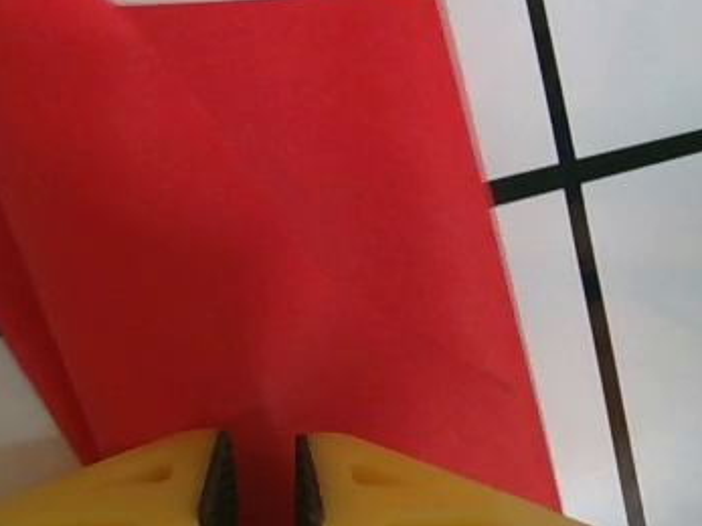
Determine, in the wrist camera frame, whether the TCP must shift up or down to point straight at the red paper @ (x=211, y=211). Tell me briefly. Should be up.
How far away along the pointing direction is the red paper from the gripper fingertips in centimetres? Tell me briefly. 1.3 cm from the fingertips.
how much left or right till im lined up with the red paper
Answer in centimetres. Tell me briefly. Estimate: 0.6 cm left.
